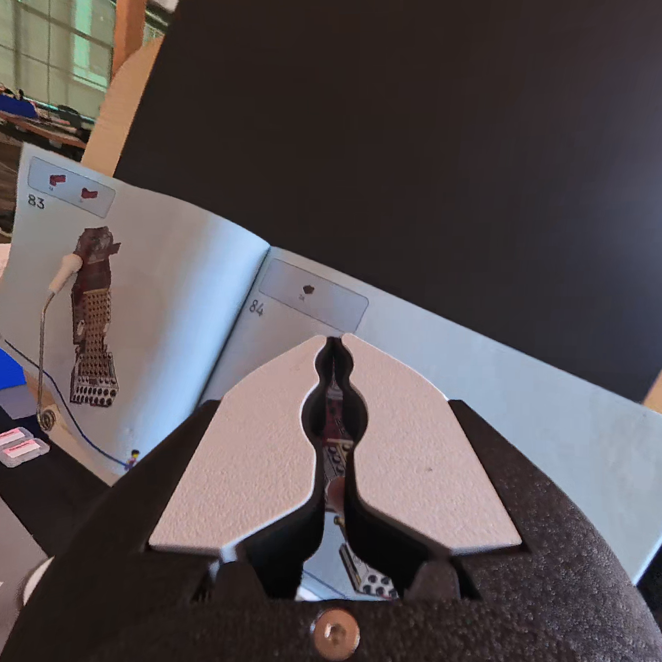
**What's the camera depth reading for pixel (1, 31), in inches? Answer in JSON.**
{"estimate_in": 212.5}

**What's the camera depth reading for pixel (6, 447), in inches? Answer in JSON.**
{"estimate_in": 14.5}

**What's the camera depth reading for the open instruction booklet near (174, 326), in inches? Answer in JSON.**
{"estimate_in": 6.9}

**What's the camera depth reading for pixel (519, 384), in inches? Answer in JSON.**
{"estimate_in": 5.7}

**What's the camera depth reading for pixel (303, 586), in inches? Answer in JSON.**
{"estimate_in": 6.1}

**What's the camera depth reading for pixel (238, 484), in inches? Answer in JSON.**
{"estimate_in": 2.8}

**Depth to pixel (442, 196), please. In inches, please. Answer in JSON.**
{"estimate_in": 6.5}

